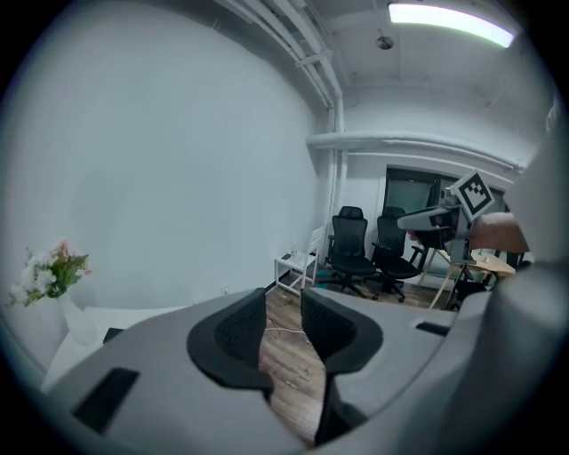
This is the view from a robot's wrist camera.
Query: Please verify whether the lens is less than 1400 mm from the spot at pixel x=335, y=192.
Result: no
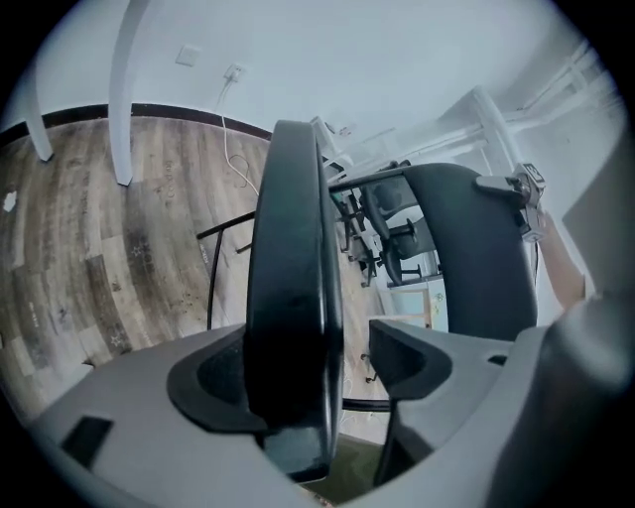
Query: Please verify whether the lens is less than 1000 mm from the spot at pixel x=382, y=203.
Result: no
